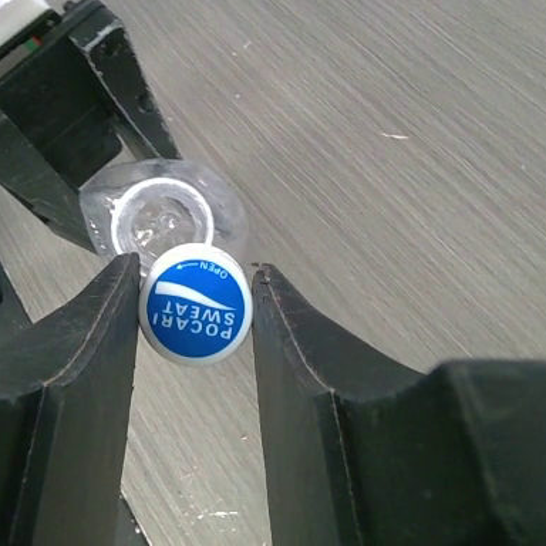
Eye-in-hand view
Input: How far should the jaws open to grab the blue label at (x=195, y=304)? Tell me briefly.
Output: Side to side, the width of the blue label at (x=195, y=304) is about 23 millimeters.
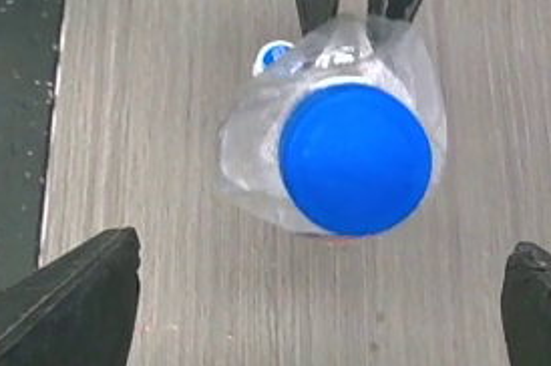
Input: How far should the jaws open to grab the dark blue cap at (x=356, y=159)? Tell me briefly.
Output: Side to side, the width of the dark blue cap at (x=356, y=159) is about 30 millimeters.
